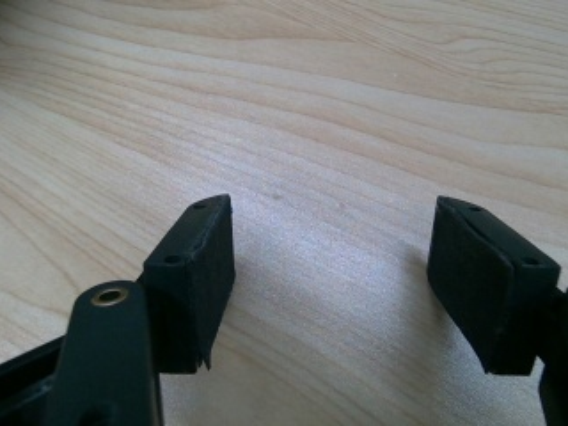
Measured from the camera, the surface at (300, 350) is 0.097 meters away.
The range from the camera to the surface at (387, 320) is 0.099 meters.
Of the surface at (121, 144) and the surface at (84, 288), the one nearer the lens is the surface at (84, 288).
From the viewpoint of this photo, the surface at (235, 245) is 0.113 meters away.
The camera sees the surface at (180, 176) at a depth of 0.124 meters.
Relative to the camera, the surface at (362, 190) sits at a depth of 0.119 meters.
